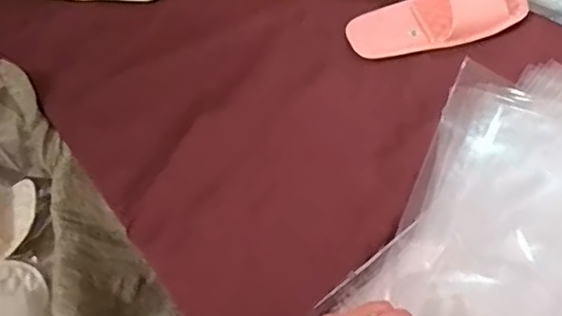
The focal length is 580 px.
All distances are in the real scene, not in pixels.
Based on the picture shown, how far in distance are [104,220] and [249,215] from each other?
0.22 m

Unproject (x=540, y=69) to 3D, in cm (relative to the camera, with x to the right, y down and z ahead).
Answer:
(29.9, -10.3, 65.1)

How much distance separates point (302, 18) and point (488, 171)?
1.056ft

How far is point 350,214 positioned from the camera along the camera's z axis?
0.59 meters

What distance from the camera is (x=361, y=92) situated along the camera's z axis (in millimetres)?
679

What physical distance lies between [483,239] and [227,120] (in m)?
0.30

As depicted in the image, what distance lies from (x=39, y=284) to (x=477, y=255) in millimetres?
505

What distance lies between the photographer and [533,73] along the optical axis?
0.65m

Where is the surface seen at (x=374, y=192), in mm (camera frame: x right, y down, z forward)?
(95, 32, 596)

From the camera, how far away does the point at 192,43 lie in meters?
0.75

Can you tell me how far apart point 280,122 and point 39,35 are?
392mm

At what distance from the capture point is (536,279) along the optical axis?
52.8 cm

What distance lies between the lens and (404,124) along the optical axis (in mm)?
632

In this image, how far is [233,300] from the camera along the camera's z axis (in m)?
0.57

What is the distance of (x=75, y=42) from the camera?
75.3 cm

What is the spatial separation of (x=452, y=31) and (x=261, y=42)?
243 millimetres

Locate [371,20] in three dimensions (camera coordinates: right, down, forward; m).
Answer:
(0.119, -0.182, 0.740)

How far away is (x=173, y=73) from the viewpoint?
2.341ft
